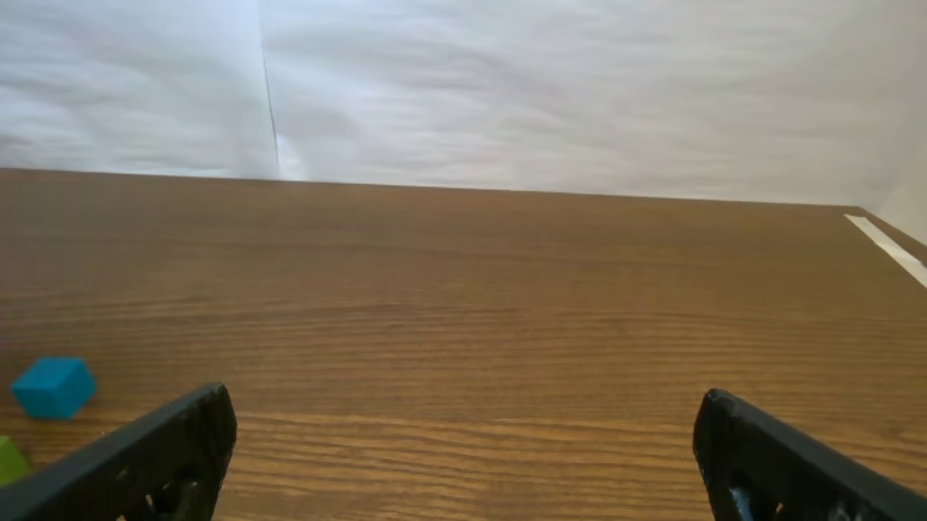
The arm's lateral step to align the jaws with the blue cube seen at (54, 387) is 253 mm to the left.
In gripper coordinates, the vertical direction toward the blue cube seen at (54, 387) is down.
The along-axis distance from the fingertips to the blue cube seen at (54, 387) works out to 141 mm.
